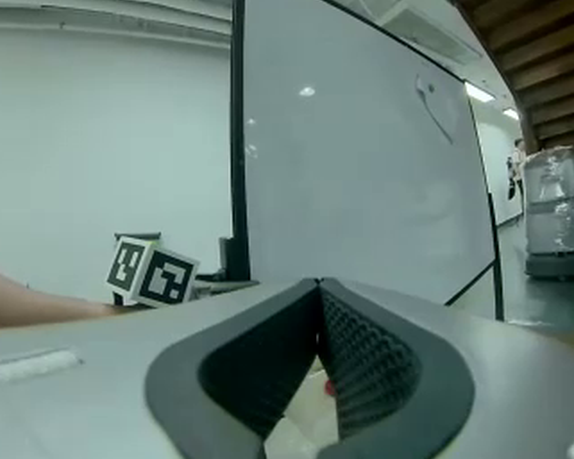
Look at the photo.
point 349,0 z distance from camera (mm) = 1692
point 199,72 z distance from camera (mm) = 1933
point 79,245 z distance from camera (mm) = 1662
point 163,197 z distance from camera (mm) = 1894
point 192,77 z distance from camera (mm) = 1913
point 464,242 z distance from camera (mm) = 849
